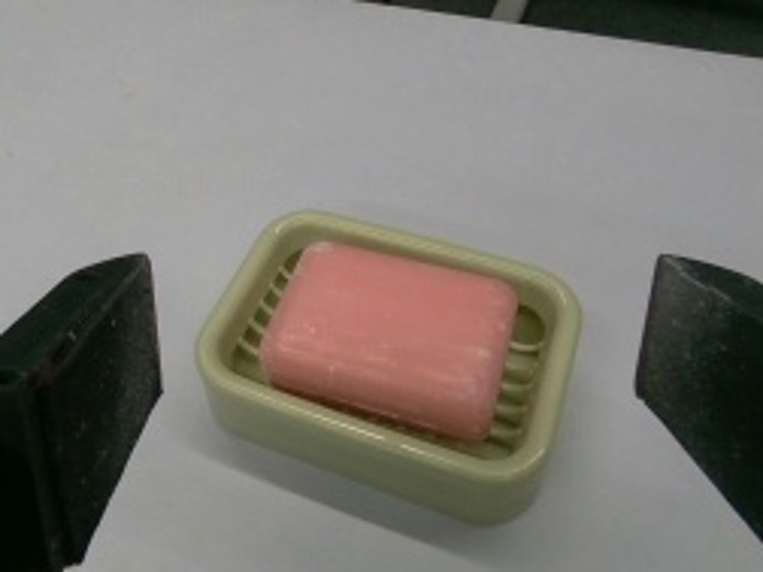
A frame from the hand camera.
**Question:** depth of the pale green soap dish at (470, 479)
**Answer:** ~19.4 cm

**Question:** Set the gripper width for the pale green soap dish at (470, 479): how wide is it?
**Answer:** ~12.0 cm

